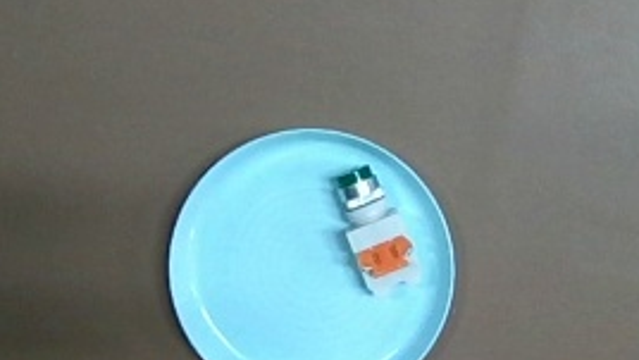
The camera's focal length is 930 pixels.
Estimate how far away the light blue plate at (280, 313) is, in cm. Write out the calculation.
Actual span ≈ 18.4 cm
Edges: (170, 269), (454, 269)
Apparent span = 454 − 170 = 284 px
Distance from the camera = focal length × actual span ÷ apparent span = 930 × 18.4 ÷ 284 = 60.3 cm
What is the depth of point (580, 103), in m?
0.592
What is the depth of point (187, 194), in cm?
60.7
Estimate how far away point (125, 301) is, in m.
0.618
